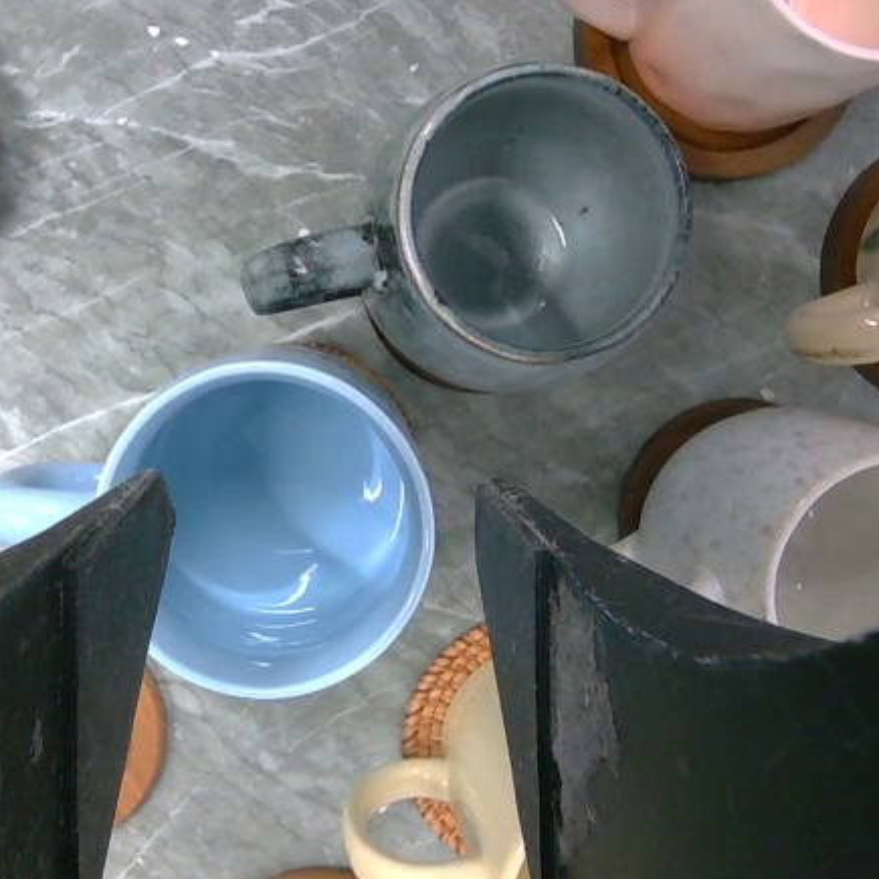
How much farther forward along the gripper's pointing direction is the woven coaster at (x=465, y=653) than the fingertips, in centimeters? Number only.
3.4
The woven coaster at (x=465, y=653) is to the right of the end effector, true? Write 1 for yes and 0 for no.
1
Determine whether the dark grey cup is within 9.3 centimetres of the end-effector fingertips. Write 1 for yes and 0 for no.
0
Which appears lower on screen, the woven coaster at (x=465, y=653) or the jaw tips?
the woven coaster at (x=465, y=653)
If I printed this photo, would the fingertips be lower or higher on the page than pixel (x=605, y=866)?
higher
